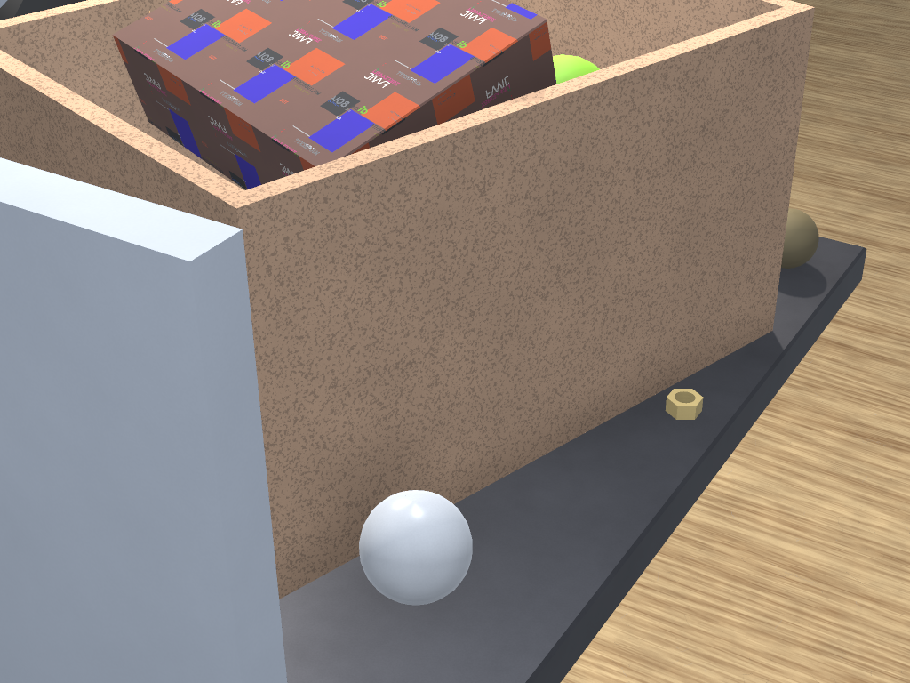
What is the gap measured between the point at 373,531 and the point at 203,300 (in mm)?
348

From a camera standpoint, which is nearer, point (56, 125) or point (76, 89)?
point (56, 125)

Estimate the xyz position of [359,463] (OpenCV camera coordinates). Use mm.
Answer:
(-48, 62, 701)

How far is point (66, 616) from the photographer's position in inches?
17.51

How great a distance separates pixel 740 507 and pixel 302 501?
1219 mm

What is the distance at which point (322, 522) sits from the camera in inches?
27.54

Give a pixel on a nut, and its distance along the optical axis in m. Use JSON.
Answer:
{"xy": [684, 404], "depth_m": 0.830}

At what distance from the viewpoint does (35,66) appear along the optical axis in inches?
31.91

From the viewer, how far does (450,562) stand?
669mm

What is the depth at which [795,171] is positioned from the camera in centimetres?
270.2

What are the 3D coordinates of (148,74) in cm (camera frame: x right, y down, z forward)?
(-16.9, -14.8, 76.5)

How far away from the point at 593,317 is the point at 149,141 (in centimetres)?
27.2

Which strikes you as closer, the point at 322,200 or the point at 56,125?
the point at 322,200

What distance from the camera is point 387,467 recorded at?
716 millimetres

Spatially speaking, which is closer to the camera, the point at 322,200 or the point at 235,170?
the point at 322,200

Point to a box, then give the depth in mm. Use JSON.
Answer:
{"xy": [324, 74], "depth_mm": 709}

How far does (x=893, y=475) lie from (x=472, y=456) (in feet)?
4.12

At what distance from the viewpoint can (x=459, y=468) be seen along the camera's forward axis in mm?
757

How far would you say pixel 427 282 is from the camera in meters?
0.68
